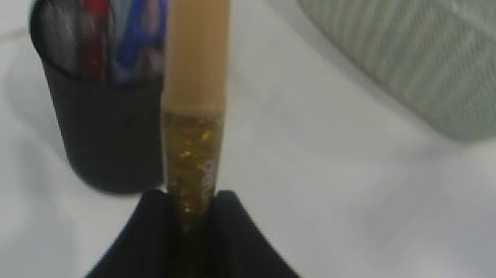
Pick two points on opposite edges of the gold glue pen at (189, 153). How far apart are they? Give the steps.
Actual size ≈ 1.2 cm
Opposite edges: (164, 152), (218, 155)
Size in pixels = √((218 − 164)² + (155 − 152)²) = 54 px
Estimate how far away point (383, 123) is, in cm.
33.0
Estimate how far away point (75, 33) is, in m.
0.24
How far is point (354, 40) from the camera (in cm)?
34.1
